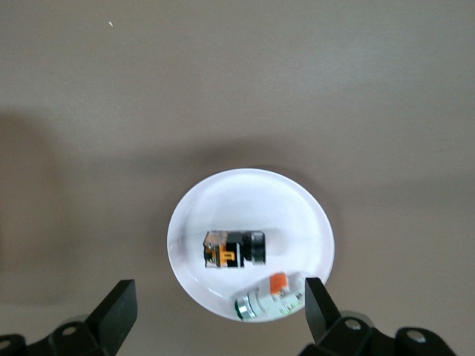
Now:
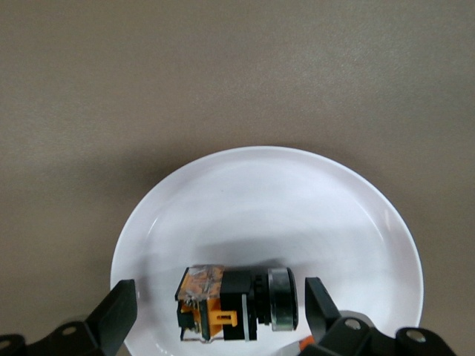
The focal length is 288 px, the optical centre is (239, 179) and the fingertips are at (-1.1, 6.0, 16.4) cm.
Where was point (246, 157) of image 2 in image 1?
[243, 173]
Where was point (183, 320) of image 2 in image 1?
[206, 256]
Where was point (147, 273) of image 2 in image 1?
[185, 233]
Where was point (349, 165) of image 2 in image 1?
[300, 180]
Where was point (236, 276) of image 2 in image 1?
[234, 235]
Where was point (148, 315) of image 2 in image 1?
[185, 257]
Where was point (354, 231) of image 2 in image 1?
[300, 215]
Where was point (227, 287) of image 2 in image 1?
[229, 240]
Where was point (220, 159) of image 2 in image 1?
[229, 173]
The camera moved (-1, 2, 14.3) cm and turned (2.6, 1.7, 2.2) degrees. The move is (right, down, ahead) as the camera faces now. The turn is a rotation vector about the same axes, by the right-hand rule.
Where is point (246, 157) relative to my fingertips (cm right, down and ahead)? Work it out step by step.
Match in image 1: (243, 173)
Lens distortion: small
With the camera's turn undone = (243, 173) rotated by (-2.6, -1.7, -2.2) degrees = (234, 186)
Parallax in y = 186 - 157 = 29 px
Pixels from centre = 186 - 179 = 7 px
Depth = (focal length × move down - pixels from centre × move ahead) / parallax = (288 × 2 - 7 × 14.3) / 29 = (576 - 100.1) / 29 = 475.9 / 29 = 16.4 cm
Right of the camera = (x - centre x) × depth / focal length = (246 - 239) × 16.4 / 288 = 0.4 cm
Down from the camera = (y - centre y) × depth / focal length = (157 - 179) × 16.4 / 288 = -1.3 cm
Offset = (right, down, depth) - fingertips = (0.4, -1.3, 16.4) - (-1.1, 6.0, 16.4) = (1.5, -7.3, 0.0) cm
Between the fingers? no
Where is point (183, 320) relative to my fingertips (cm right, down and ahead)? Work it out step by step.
Match in image 1: (206, 256)
Lens distortion: small
With the camera's turn undone = (206, 256) rotated by (-2.6, -1.7, -2.2) degrees = (200, 272)
Parallax in y = 272 - 320 = -48 px
Pixels from centre = 272 - 179 = 93 px
Depth = (focal length × move down - pixels from centre × move ahead) / parallax = (288 × 2 - 93 × 14.3) / (-48) = (576 - 1329.9) / (-48) = -753.9 / (-48) = 15.7 cm
Right of the camera = (x - centre x) × depth / focal length = (183 - 239) × 15.7 / 288 = -3.1 cm
Down from the camera = (y - centre y) × depth / focal length = (320 - 179) × 15.7 / 288 = 7.7 cm
Offset = (right, down, depth) - fingertips = (-3.1, 7.7, 15.7) - (-1.1, 6.0, 16.4) = (-2.0, 1.7, -0.7) cm
Between the fingers? maybe
